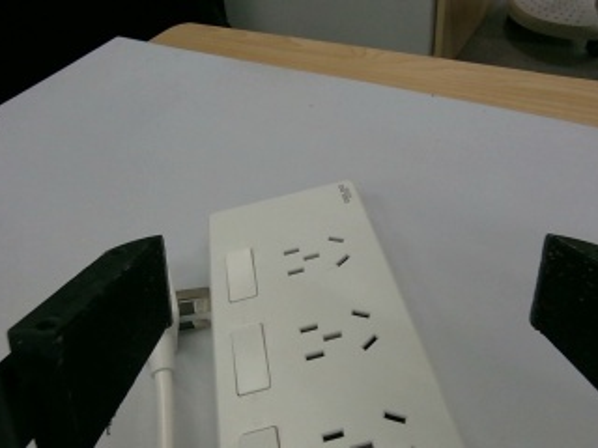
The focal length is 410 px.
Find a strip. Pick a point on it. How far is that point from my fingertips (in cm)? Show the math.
Where the fingertips would meet: pixel (345, 247), depth ≈ 11.2 cm
Strip: pixel (311, 318), depth ≈ 17.7 cm
Forward = object depth - fingertip depth = 17.7 - 11.2 = 6.5 cm
Right of the fingertips ≈ -1.0 cm
Down from the fingertips ≈ 3.5 cm
Straight-line distance = √(forward² + right² + down²) = √(6.5² + (-1.0)² + 3.5²) = 7.4 cm
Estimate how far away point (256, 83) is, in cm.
37.4
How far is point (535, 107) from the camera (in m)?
0.324
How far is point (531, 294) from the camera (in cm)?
19.7
